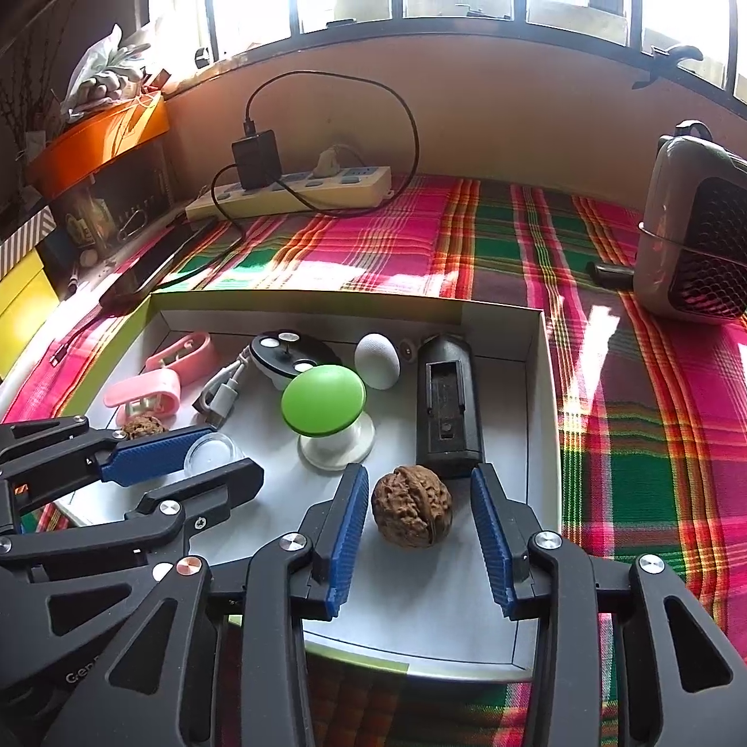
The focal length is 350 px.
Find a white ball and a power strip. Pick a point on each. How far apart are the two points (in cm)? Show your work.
White ball: at (375, 354), depth ≈ 15.4 cm
Power strip: at (365, 185), depth ≈ 30.4 cm
Gap in the image plane ≈ 18.4 cm
Depth gap = 30.4 - 15.4 = 15.0 cm
Distance = √(gap in the image plane² + depth gap²) = √(18.4² + 15.0²) = 23.7 cm
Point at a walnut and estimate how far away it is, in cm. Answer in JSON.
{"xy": [413, 507], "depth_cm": 11.0}
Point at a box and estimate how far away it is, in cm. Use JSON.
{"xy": [419, 611], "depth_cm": 10.7}
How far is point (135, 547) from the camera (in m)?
0.071
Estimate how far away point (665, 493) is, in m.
0.129
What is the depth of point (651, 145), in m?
0.280
